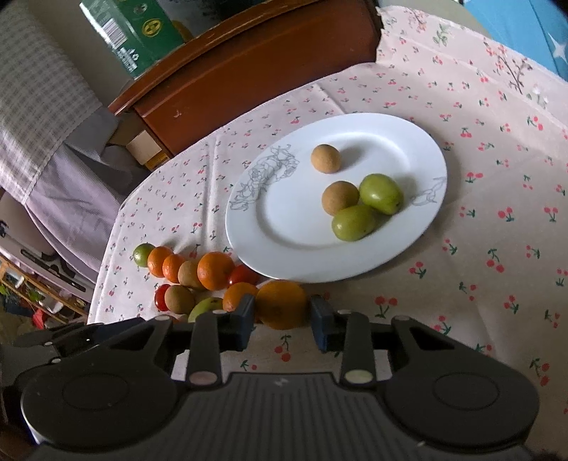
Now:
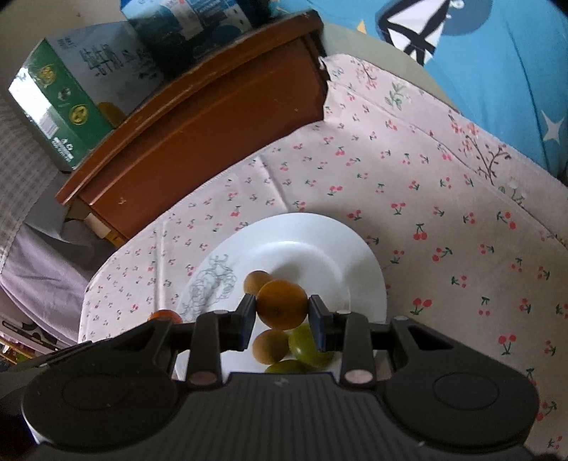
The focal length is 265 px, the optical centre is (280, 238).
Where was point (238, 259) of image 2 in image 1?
[299, 149]
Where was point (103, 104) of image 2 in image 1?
[176, 22]
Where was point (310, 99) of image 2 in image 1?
[364, 43]
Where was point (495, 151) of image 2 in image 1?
[520, 64]
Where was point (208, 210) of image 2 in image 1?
[266, 121]
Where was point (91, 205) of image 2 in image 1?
[144, 117]
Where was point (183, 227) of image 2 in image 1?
[239, 136]
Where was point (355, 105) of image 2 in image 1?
[405, 48]
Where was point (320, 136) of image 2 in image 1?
[373, 72]
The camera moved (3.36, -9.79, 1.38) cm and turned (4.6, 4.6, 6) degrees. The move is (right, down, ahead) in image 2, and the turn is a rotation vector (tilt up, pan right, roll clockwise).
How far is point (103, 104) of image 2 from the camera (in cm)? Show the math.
In image 1: (176, 22)
Lens distortion: too large to triangulate
Depth ≈ 26.9 cm
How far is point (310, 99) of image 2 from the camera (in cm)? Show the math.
In image 1: (364, 43)
Lens distortion: too large to triangulate
Depth ≈ 34.5 cm
